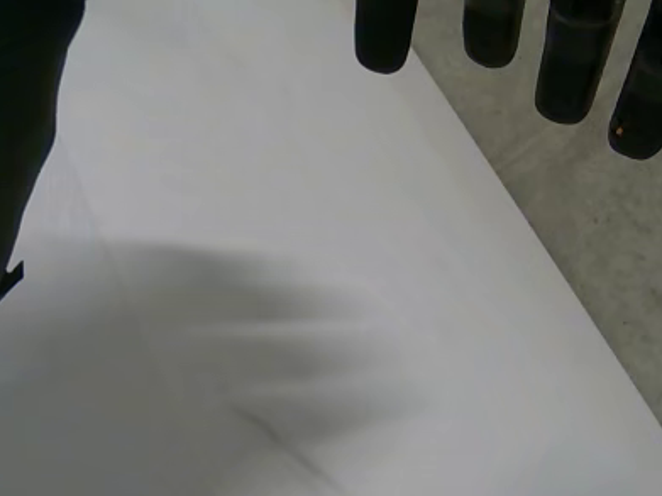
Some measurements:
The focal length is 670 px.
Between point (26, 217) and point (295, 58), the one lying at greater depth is point (295, 58).
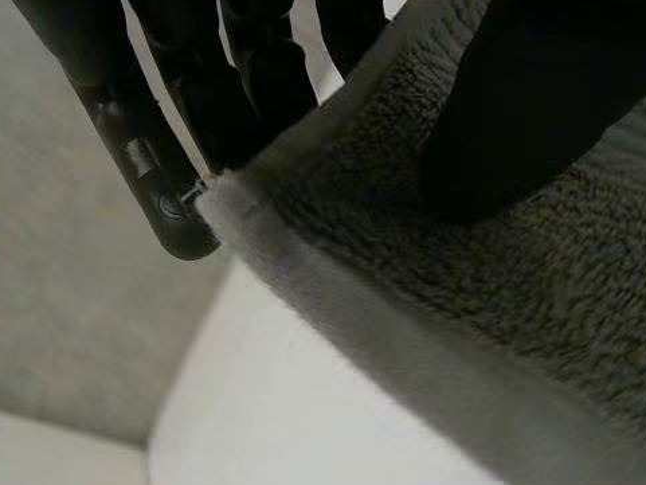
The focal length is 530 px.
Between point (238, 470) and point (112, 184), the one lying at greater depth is point (112, 184).
